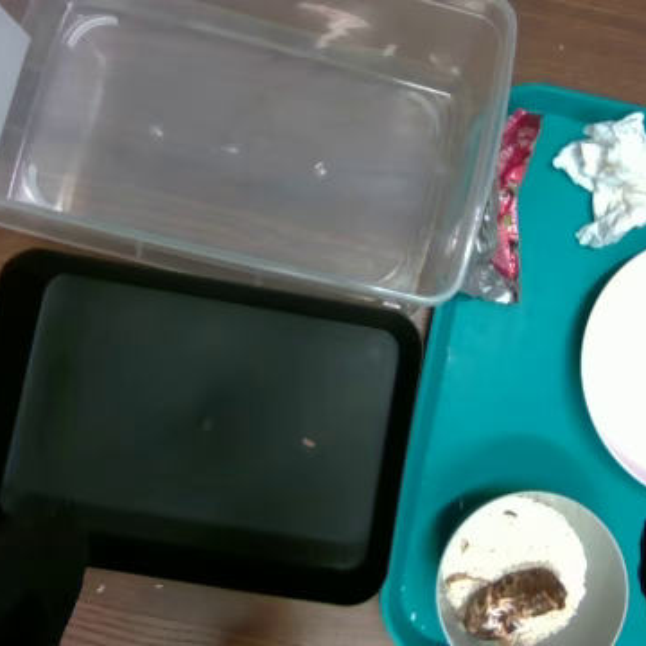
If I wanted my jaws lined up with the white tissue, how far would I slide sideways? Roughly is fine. Right by 177 millimetres.
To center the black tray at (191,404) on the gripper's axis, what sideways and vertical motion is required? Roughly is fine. Left by 119 millimetres and down by 151 millimetres.
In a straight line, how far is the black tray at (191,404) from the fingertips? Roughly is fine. About 325 millimetres.
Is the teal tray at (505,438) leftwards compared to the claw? No.
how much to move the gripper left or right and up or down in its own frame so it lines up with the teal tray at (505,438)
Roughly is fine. Right by 98 millimetres and down by 181 millimetres.
